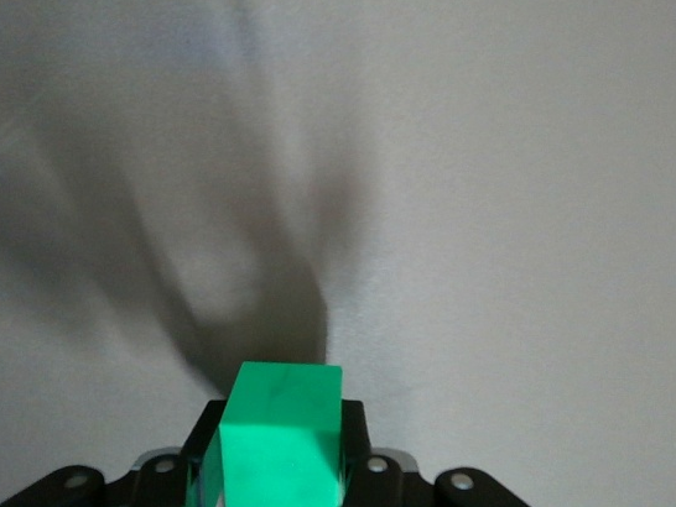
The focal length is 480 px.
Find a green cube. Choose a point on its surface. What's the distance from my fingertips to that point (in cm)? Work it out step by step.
Where the fingertips would meet: at (284, 448), depth ≈ 16.4 cm
Green cube: at (281, 417), depth ≈ 13.0 cm
Forward = object depth - fingertip depth = 13.0 - 16.4 = -3.4 cm
Right of the fingertips ≈ 0.1 cm
Down from the fingertips ≈ -2.2 cm
Straight-line distance = √(forward² + right² + down²) = √((-3.4)² + 0.1² + (-2.2)²) = 4.1 cm
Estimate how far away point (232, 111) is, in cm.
14.1
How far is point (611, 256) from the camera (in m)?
0.176
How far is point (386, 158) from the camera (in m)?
0.152
